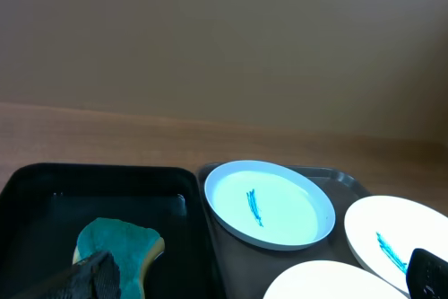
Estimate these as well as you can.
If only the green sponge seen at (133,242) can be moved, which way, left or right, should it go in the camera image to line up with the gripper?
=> right
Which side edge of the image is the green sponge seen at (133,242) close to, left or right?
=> left
